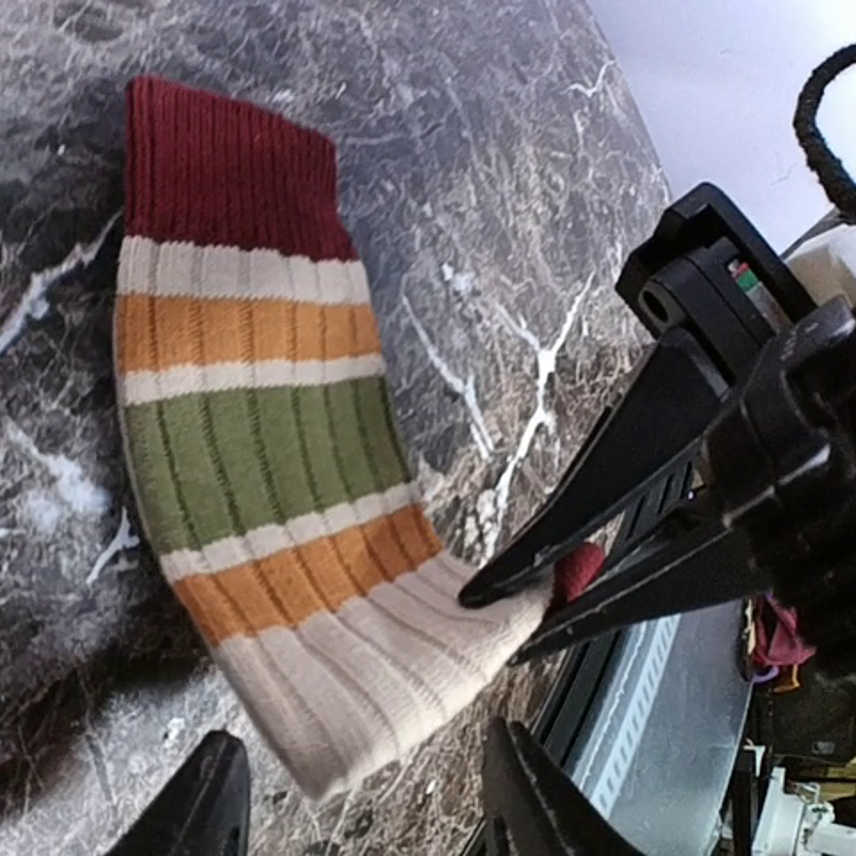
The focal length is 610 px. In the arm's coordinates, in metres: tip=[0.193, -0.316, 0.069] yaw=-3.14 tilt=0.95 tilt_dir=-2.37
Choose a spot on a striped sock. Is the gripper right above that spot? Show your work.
Striped sock: pixel (298, 548)
Going straight down, the gripper lands at: (301, 729)
Offset right in the image ≈ 0.019 m
Offset up in the image ≈ 0.034 m
Image right, in the arm's axes = (cos(yaw), sin(yaw)) = (cos(-3.14), sin(-3.14)) = (-1.000, -0.002)
Image up, in the arm's axes = (-sin(yaw), cos(yaw)) = (0.002, -1.000)
Move = offset right · image right + offset up · image up = 0.019 · (-1.000, -0.002) + 0.034 · (0.002, -1.000) = (-0.019, -0.034) m
Goal = tip + move = (0.193, -0.316) + (-0.019, -0.034) = (0.174, -0.350) m
Distance to move = √((-0.019)² + (-0.034)²) = 0.039 m
Lined up (within 0.02 m)? 0.039 ≥ 0.02, so no
